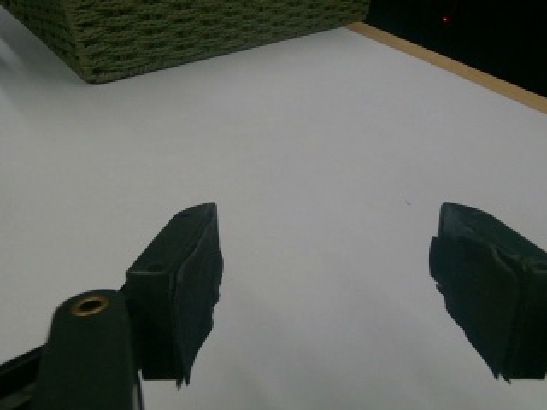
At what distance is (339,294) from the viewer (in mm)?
186

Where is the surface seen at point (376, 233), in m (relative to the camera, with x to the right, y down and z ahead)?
(0.062, 0.017, 0.219)

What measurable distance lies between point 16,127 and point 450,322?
0.304m

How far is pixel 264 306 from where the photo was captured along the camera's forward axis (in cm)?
17.9

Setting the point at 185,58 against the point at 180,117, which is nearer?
the point at 180,117

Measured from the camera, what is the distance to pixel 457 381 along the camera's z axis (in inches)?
6.19

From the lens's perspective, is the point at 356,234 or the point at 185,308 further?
the point at 356,234

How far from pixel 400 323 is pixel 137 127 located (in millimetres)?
224

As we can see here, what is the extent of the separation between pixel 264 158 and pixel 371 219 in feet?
0.287

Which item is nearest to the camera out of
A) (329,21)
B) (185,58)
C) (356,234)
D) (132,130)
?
(356,234)

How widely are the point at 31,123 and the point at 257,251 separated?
19.6 centimetres

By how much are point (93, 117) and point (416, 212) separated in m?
0.243

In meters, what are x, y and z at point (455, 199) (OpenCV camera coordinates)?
(0.125, -0.004, 0.247)

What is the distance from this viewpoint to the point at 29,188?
0.225m

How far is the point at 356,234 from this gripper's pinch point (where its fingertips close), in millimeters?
111

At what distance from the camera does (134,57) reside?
12.92 inches

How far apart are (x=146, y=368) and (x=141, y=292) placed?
1.5 cm

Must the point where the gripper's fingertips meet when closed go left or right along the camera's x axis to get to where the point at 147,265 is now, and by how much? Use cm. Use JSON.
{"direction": "left", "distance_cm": 3.9}

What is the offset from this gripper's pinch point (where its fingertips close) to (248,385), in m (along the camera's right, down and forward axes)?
(-0.025, 0.067, 0.041)

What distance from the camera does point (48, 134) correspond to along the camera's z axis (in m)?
0.266

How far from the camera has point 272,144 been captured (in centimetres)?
27.7

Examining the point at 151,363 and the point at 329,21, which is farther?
the point at 329,21

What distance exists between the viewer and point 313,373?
0.157m

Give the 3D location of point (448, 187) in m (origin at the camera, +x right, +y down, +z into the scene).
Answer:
(0.124, -0.013, 0.256)

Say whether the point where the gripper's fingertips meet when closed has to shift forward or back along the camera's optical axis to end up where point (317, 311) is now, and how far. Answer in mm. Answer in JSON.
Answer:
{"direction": "forward", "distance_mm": 67}

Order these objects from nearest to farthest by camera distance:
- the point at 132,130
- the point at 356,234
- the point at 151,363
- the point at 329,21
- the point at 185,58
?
the point at 151,363
the point at 356,234
the point at 132,130
the point at 185,58
the point at 329,21

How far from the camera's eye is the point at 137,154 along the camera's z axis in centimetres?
25.6
